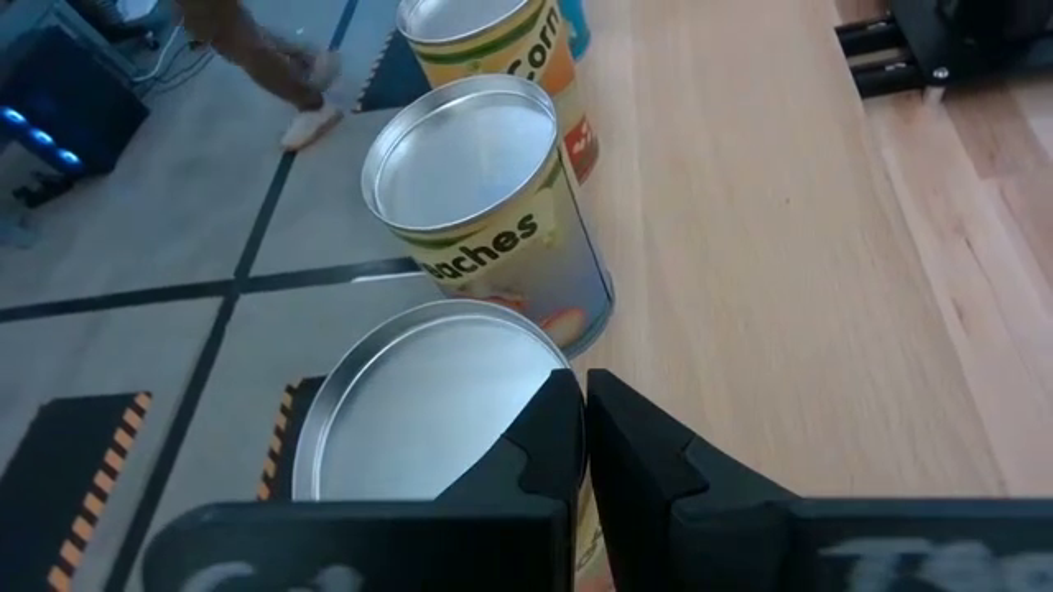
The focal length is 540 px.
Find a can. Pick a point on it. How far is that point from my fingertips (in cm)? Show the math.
Where the fingertips would meet: at (581, 395), depth ≈ 11.0 cm
Can: at (466, 183), depth ≈ 16.0 cm
Forward = object depth - fingertip depth = 16.0 - 11.0 = 5.0 cm
Right of the fingertips ≈ -3.0 cm
Down from the fingertips ≈ -5.5 cm
Straight-line distance = sqrt(forward^2 + right^2 + down^2) = sqrt(5.0^2 + (-3.0)^2 + (-5.5)^2) = 8.0 cm
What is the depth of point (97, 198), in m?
2.394
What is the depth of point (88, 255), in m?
2.180
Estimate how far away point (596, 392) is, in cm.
9.4
